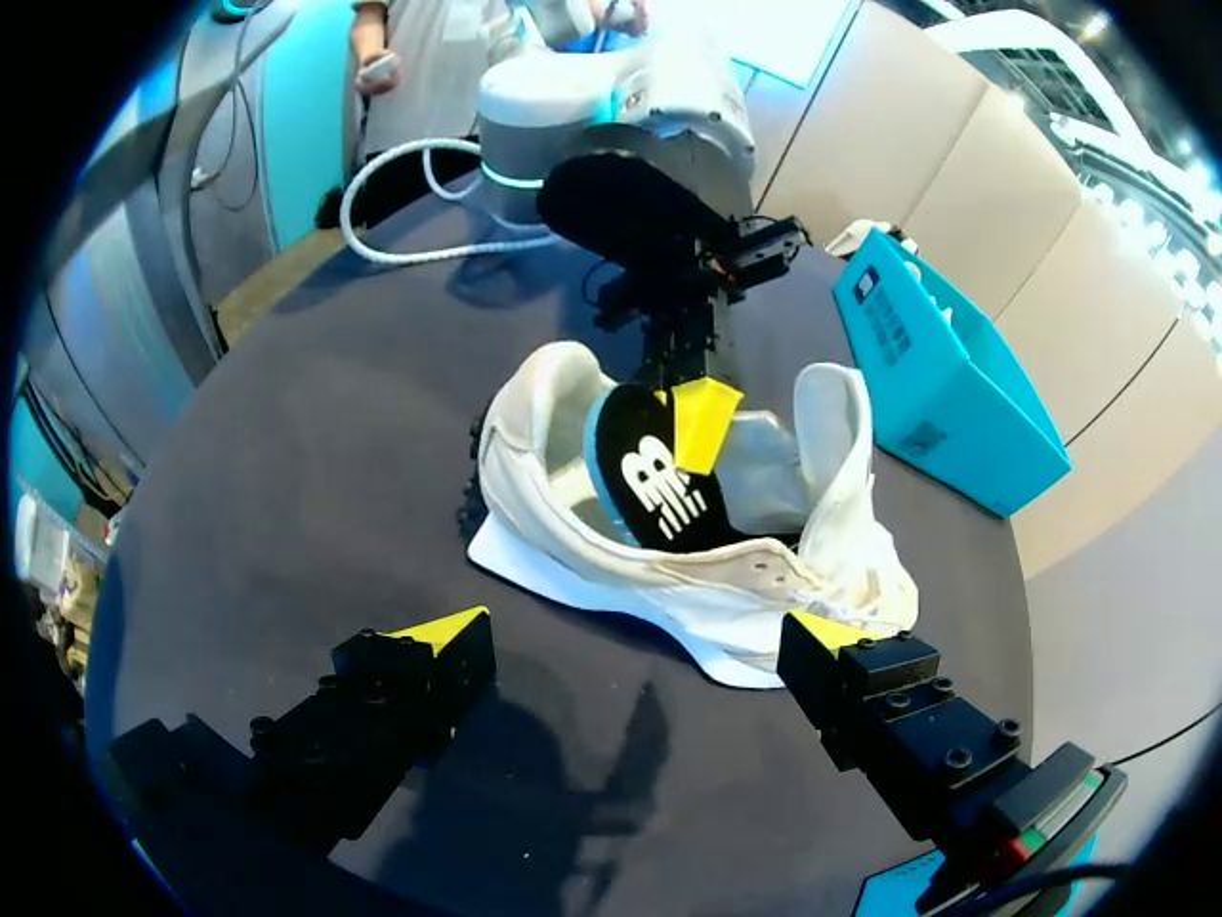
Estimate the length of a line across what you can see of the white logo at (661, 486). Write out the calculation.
Physical size ~ 3.6 cm
Edges: (638, 453), (688, 523)
Size in the image = sqrt((688 - 638)**2 + (523 - 453)**2) = 86 px
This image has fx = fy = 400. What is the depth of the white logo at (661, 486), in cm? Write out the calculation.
Distance = focal length * physical size / size in the image = 400 * 3.6 / 86 = 16.7 cm
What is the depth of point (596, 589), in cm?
19.1
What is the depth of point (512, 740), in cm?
16.3
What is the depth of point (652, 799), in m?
0.16
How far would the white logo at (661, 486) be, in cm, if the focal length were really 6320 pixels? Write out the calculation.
Distance = focal length * physical size / size in the image = 6320 * 3.6 / 86 = 264.6 cm
